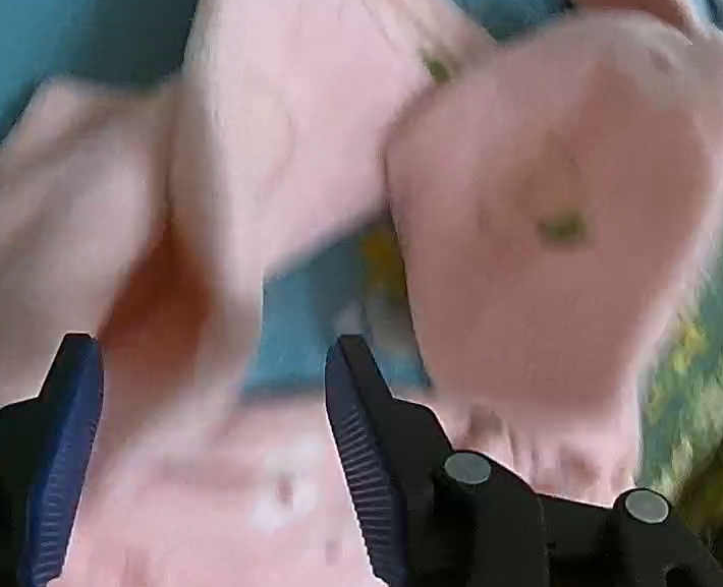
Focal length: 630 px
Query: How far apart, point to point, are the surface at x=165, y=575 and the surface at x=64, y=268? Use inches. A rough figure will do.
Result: roughly 5 inches
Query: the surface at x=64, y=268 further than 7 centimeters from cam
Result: Yes.
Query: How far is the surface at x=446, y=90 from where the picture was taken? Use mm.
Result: It's about 228 millimeters away.
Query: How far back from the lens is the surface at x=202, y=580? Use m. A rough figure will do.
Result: I'd estimate 0.23 meters.
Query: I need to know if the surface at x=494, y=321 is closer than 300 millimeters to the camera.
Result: Yes.
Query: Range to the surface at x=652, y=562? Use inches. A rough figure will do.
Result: It's roughly 3 inches from the lens.
